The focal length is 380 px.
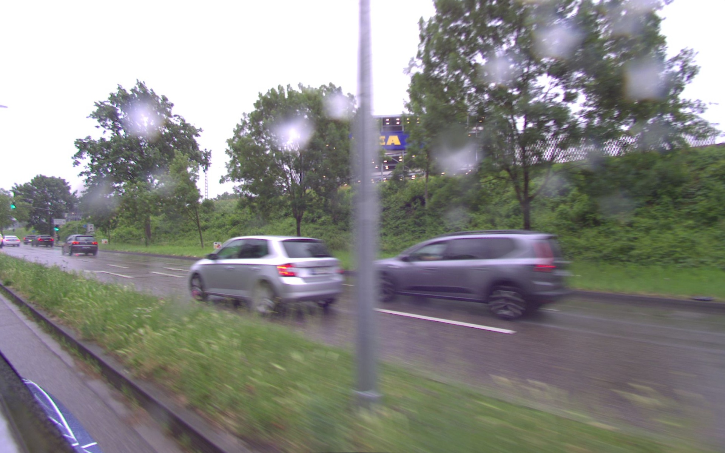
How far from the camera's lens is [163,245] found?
152 ft

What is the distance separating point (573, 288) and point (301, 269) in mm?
4519

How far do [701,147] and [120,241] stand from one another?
66735mm

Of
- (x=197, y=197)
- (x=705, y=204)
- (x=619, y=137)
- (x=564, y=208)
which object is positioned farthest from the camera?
(x=197, y=197)

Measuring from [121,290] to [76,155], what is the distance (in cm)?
5000

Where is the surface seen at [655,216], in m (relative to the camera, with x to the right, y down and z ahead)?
(14.16, -0.42, 17.88)

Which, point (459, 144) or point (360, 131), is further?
point (459, 144)

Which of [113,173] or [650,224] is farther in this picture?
[113,173]

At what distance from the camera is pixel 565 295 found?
623 centimetres

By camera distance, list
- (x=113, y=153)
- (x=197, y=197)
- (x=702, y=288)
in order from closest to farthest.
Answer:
(x=702, y=288)
(x=197, y=197)
(x=113, y=153)

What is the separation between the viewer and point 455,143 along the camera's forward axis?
13.1 metres

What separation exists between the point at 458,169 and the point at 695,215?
38.3ft

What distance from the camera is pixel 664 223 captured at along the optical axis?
1661 cm

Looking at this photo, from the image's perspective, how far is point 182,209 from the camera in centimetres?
3237

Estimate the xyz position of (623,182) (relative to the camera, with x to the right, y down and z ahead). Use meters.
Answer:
(9.26, -1.45, 13.08)

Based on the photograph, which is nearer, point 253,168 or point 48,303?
point 48,303

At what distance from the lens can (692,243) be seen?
1456 cm

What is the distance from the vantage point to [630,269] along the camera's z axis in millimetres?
5926

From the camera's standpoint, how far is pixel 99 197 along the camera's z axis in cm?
4768

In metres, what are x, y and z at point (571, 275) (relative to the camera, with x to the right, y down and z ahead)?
(3.55, 0.81, 6.22)

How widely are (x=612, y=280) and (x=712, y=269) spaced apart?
10.5 m

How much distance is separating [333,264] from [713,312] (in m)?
9.22

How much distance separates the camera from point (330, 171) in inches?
844
